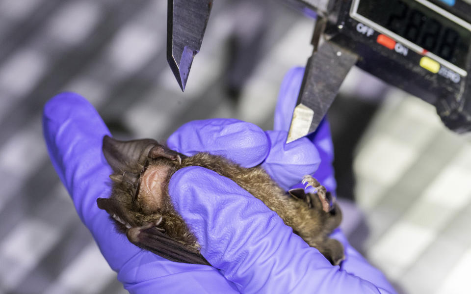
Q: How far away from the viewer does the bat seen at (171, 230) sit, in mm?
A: 106 millimeters
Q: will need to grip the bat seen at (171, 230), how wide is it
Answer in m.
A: 0.026 meters
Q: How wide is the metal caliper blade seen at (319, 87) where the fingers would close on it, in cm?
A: 0.9 centimeters
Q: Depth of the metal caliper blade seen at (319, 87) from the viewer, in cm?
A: 11.2 centimeters
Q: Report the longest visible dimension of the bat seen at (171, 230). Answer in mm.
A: 56 millimeters
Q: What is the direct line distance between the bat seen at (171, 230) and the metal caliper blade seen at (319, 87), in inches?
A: 1.9 inches
